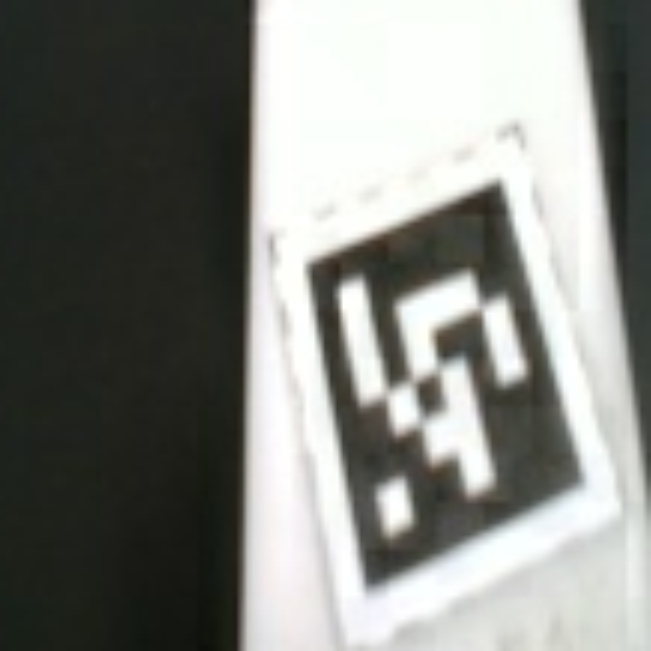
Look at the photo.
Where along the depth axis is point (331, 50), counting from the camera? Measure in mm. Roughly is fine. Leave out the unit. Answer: 92
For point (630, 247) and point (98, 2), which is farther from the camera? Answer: point (98, 2)
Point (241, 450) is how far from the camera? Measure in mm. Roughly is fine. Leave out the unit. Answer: 122
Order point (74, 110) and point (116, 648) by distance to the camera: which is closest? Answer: point (116, 648)
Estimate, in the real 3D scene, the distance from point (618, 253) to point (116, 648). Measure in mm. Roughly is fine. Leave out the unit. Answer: 72
